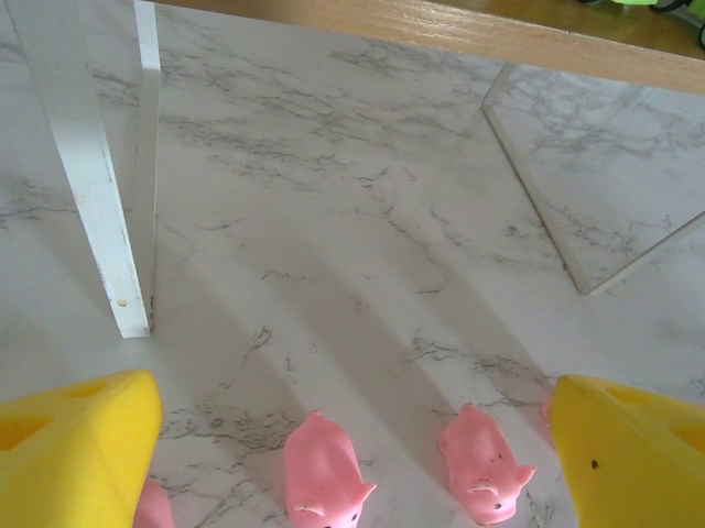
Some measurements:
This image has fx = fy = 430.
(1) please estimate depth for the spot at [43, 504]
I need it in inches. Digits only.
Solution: 2.4
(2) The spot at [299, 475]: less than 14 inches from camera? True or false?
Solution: true
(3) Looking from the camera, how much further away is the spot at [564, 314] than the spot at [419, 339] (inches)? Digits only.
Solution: 1.7
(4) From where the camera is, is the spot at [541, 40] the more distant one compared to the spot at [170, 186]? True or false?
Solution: false
